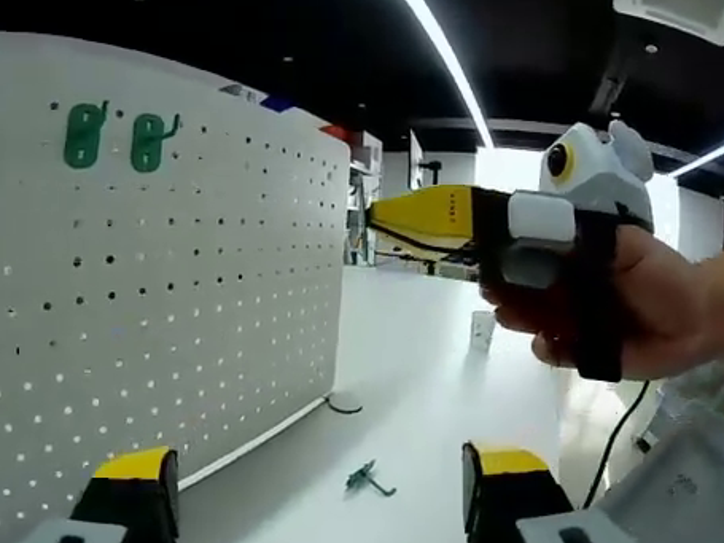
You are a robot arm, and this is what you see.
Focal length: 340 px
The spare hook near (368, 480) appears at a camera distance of 0.308 m.
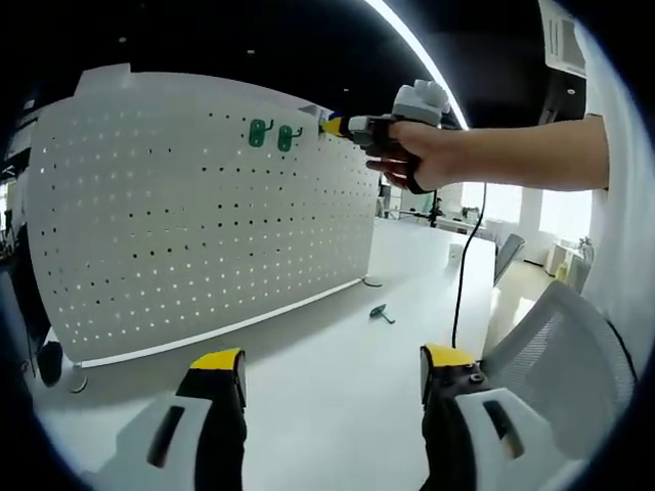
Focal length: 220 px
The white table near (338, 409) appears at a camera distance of 0.203 m.
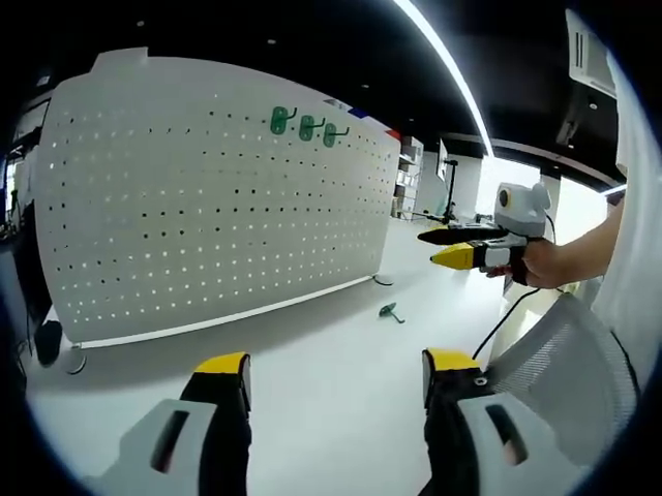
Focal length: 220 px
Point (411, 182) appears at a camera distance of 4.298 m.
